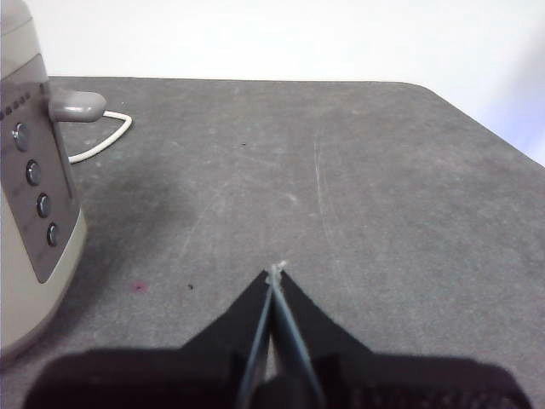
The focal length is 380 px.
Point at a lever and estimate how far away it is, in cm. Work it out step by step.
Location: (77, 106)
Endpoints: (75, 122), (76, 91)
Apparent span = √((76 - 75)² + (122 - 91)²) = 31 px
Real span ≈ 1.9 cm
Distance from the camera = focal length · real span / apparent span = 380 · 1.9 / 31 = 23.3 cm
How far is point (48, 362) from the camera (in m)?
0.23
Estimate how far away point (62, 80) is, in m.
0.66
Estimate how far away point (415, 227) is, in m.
0.37
